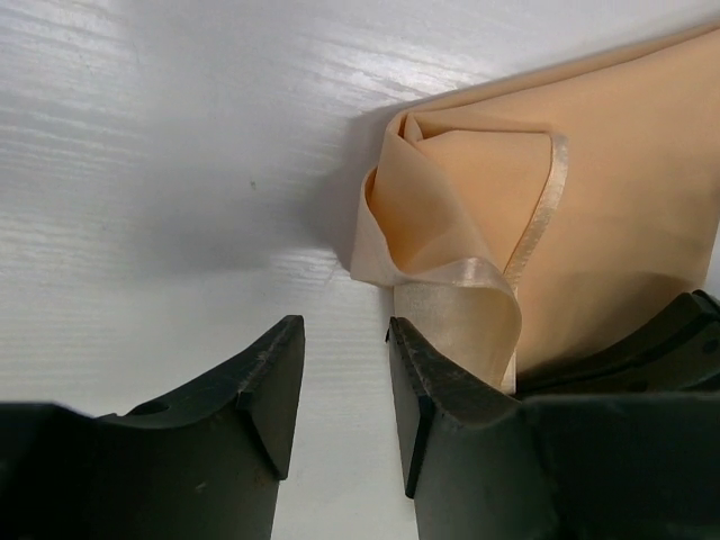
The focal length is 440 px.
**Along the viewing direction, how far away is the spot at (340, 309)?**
191 mm

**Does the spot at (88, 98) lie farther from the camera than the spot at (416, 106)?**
nope

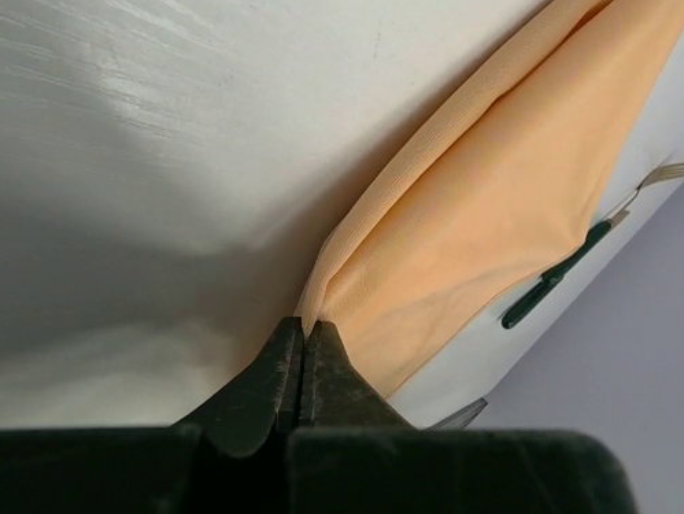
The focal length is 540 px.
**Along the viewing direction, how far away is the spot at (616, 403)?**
777 mm

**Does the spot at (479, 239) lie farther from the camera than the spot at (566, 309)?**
nope

